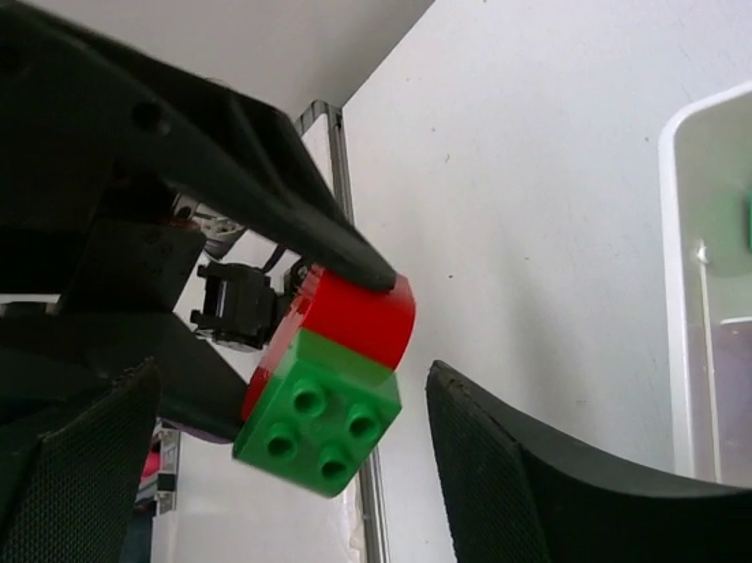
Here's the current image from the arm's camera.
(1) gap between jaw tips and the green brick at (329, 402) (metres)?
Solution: ~0.017 m
